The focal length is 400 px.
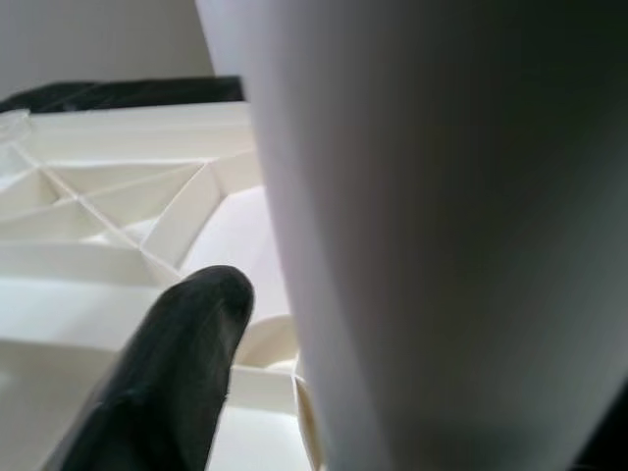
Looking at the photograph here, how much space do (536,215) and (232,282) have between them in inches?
2.79

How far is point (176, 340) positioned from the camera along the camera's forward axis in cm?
6.6

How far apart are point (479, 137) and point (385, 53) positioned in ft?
0.112

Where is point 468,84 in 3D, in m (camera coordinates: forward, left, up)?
(0.086, -0.033, 0.032)

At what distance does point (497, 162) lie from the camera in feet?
0.286

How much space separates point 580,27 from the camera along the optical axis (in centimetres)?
9.1

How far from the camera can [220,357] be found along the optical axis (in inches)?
3.05

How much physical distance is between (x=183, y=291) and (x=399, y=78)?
2.81 inches

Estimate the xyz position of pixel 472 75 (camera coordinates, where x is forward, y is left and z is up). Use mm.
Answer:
(86, -34, 33)

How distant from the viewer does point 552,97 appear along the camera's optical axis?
0.288 feet

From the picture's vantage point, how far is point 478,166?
8.8 centimetres

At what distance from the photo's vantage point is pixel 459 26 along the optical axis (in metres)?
0.087

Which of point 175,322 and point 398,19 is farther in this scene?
point 398,19

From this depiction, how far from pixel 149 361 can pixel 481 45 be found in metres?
0.089

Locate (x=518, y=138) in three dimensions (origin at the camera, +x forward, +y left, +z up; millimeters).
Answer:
(86, -44, 20)

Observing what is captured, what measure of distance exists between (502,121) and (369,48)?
42mm

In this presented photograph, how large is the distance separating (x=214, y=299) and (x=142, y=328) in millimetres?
14

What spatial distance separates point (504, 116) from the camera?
0.085 m

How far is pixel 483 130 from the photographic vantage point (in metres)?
0.087
